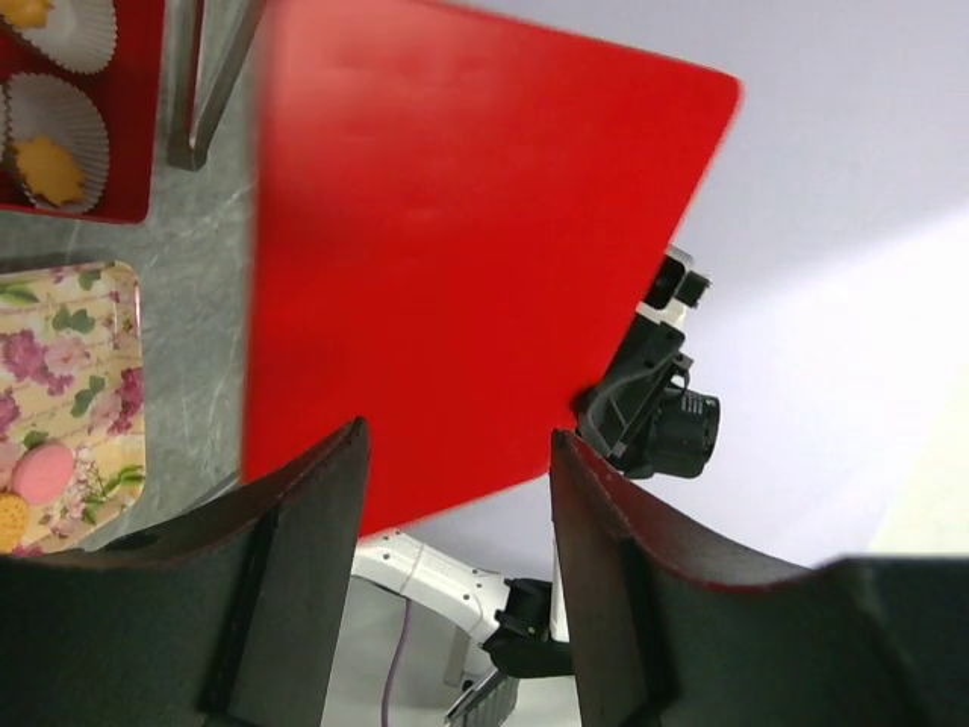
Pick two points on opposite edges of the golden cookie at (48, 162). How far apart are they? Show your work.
True span ≈ 4.1 cm
Opposite edges: (42, 135), (57, 204)
Span in pixels = √((57 - 42)² + (204 - 135)²) = 71 px
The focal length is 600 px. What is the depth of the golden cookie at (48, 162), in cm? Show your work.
Distance = focal length · true span / span in pixels = 600 · 4.1 / 71 = 34.6 cm
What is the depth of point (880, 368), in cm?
80.5
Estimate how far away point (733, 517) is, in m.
0.920
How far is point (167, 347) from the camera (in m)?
0.534
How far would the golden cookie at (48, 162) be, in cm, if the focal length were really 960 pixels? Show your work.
Distance = focal length · true span / span in pixels = 960 · 4.1 / 71 = 55.4 cm
